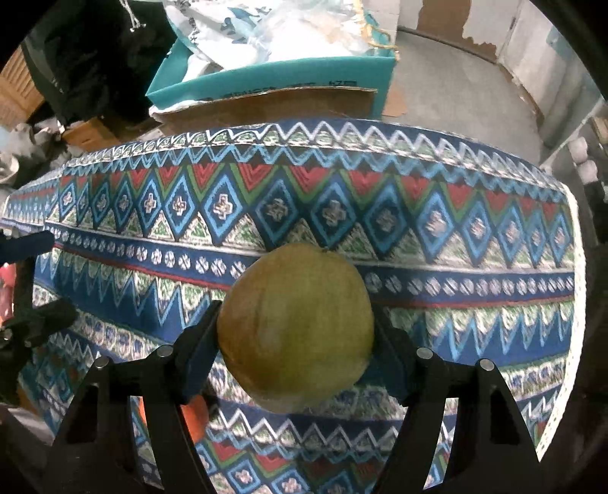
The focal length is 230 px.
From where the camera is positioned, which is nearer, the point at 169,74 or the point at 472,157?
the point at 472,157

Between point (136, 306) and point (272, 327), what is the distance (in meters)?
0.141

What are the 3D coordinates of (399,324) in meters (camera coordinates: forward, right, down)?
(0.131, 0.067, 0.050)

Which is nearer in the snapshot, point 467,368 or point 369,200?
point 467,368

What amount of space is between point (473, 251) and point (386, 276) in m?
0.069

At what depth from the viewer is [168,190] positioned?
0.157m

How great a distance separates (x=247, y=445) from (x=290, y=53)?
41.7cm

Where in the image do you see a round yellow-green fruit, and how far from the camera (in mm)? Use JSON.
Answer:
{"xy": [296, 327], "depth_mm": 76}

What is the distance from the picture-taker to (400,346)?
0.255ft

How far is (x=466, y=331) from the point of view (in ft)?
0.395

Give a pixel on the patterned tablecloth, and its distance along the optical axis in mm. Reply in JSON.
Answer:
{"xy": [342, 205], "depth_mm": 145}

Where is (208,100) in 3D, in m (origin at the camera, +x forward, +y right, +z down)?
(0.266, -0.120, -0.202)

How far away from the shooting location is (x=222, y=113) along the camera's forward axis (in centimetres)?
29.5

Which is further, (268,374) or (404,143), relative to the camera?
(404,143)

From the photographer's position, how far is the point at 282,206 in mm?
148

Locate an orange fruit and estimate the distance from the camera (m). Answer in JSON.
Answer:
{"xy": [198, 416], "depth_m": 0.105}

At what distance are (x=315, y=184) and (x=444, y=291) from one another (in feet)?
0.362

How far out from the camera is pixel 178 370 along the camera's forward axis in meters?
0.065

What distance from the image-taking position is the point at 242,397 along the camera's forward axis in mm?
132

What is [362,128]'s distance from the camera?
0.140 m
